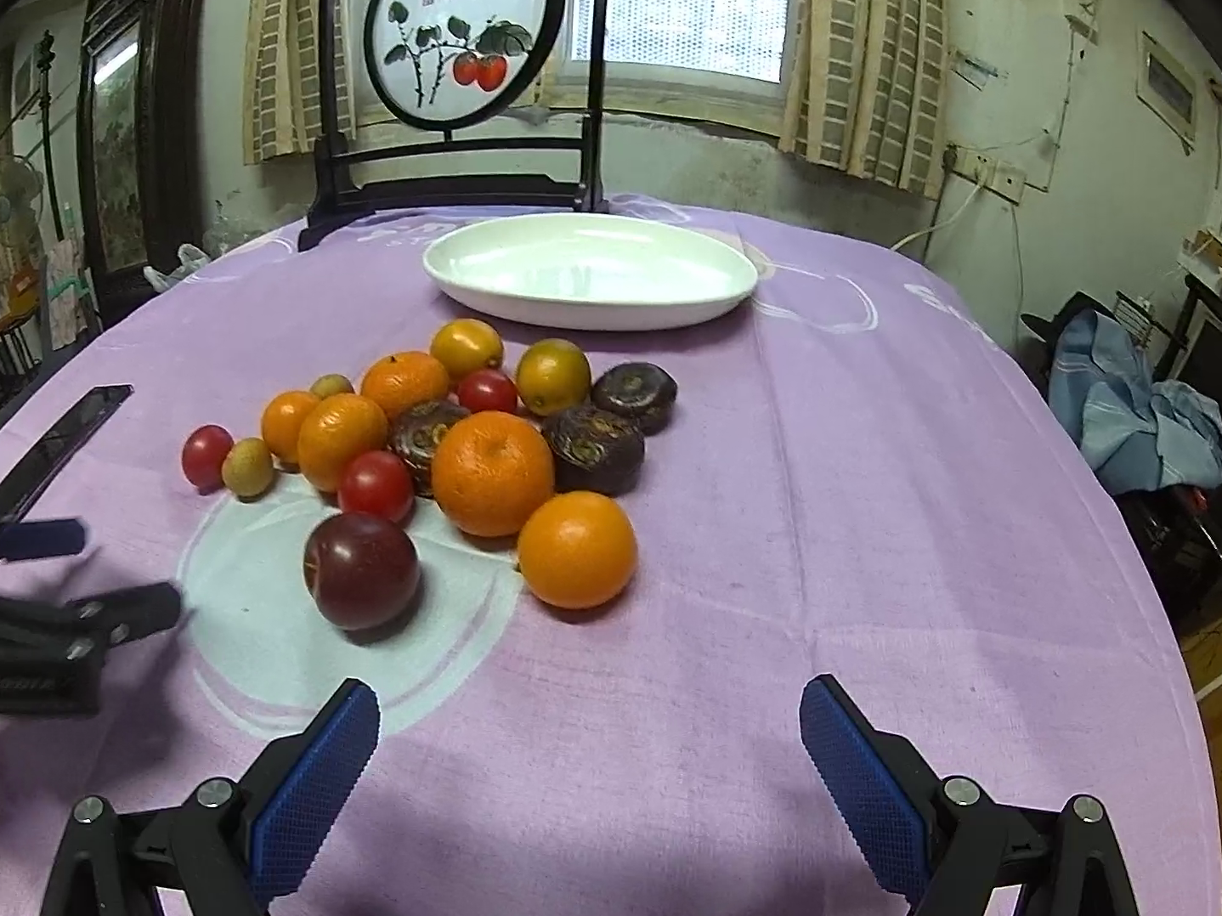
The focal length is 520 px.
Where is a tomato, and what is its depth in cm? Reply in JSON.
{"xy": [374, 486], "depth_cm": 18.4}
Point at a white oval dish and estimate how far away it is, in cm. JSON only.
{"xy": [581, 271], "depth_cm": 40.0}
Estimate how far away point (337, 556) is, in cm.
14.6
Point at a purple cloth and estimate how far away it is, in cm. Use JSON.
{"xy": [591, 842], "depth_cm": 12.2}
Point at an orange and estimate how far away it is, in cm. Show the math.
Pixel: (492, 466)
Edges: (447, 517), (535, 427)
Span in pixels = sqrt((535 - 447)^2 + (517 - 427)^2) = 126 px
Physical span ≈ 4.5 cm
Distance from the camera = focal length * physical span / span in pixels = 520 * 4.5 / 126 = 18.6 cm
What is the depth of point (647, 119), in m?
0.863
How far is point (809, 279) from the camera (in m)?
0.412
